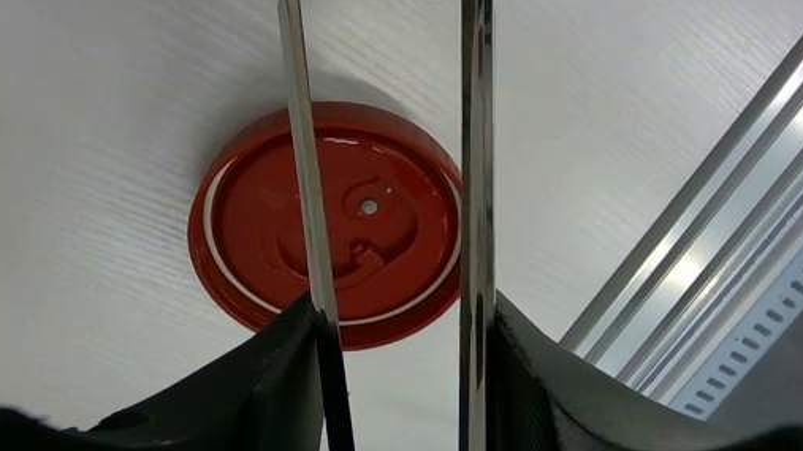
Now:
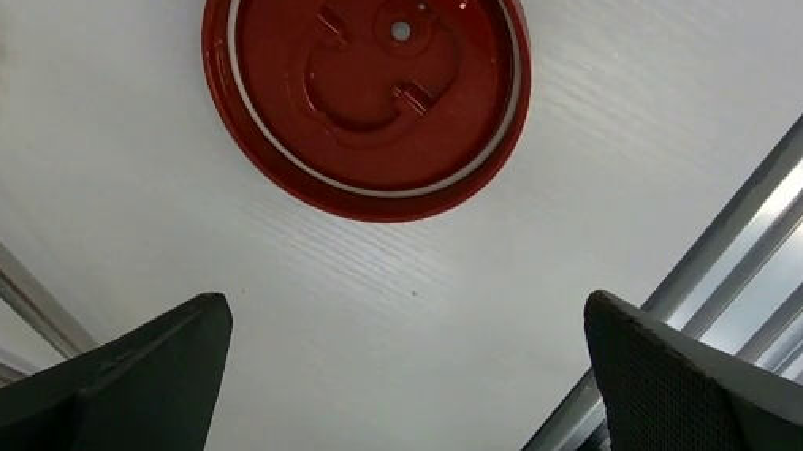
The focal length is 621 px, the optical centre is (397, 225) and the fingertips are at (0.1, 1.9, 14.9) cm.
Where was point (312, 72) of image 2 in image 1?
[282, 238]
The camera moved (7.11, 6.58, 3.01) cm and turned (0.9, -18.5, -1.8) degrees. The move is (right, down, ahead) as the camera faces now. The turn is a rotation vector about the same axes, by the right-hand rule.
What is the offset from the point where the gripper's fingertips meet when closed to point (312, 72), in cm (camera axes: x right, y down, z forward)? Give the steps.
In image 1: (282, 238)
Lens distortion: small
Without the rotation = (282, 238) rotated by (-0.9, 18.5, 1.8) degrees = (484, 247)
Parallax in y = 247 - 72 = 175 px
Pixels from centre = 247 - 225 = 22 px
Depth = (focal length * move down - pixels from centre * move ahead) / parallax = (621 * 6.58 - 22 * 3.01) / 175 = (4086.18 - 66.22) / 175 = 4019.96 / 175 = 23.0 cm
Right of the camera = (x - centre x) * depth / focal length = (312 - 397) * 23.0 / 621 = -3.1 cm
Down from the camera = (y - centre y) * depth / focal length = (72 - 225) * 23.0 / 621 = -5.7 cm
From the fingertips = (right, down, depth) - fingertips = (-3.1, -5.7, 23.0) - (0.1, 1.9, 14.9) = (-3.2, -7.6, 8.1) cm
Would closing now pinch that exact spot? no
